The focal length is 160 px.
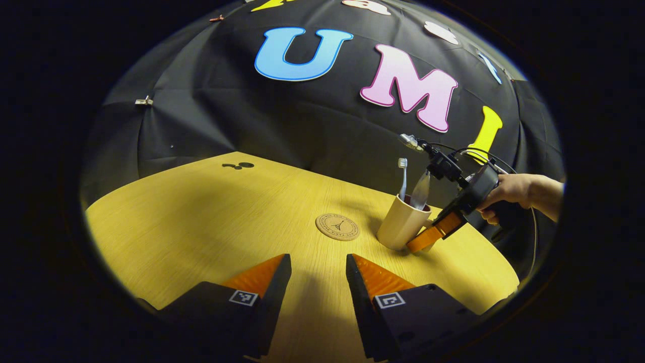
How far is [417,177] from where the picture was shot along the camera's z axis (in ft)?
1.793

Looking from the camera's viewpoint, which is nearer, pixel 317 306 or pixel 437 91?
pixel 317 306

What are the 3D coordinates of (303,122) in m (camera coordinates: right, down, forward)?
(-0.063, -0.234, 0.495)

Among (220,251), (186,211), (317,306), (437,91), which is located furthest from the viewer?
(437,91)

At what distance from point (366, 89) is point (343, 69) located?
0.347ft

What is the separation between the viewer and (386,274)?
102 millimetres

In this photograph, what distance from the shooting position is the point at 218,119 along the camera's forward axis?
1.554ft

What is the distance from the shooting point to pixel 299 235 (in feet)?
0.824

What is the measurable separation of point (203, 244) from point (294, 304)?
0.149m

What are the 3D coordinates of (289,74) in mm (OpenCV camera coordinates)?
(-101, -396, 391)

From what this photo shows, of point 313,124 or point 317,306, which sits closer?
point 317,306

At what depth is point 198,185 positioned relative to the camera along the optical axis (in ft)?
0.960

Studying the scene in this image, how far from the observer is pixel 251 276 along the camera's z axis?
0.094m

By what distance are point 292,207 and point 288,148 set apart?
12.17 inches

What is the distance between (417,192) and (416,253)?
143mm

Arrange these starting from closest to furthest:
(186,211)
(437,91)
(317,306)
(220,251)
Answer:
1. (317,306)
2. (220,251)
3. (186,211)
4. (437,91)

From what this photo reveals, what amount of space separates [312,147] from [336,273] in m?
0.458

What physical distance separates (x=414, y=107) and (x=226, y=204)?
2.014 feet

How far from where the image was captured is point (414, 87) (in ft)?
1.240

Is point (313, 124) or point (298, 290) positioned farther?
point (313, 124)

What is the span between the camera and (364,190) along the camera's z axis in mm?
550

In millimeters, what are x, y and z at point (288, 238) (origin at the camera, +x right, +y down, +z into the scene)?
(-53, 96, 237)

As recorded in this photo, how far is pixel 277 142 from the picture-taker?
550mm
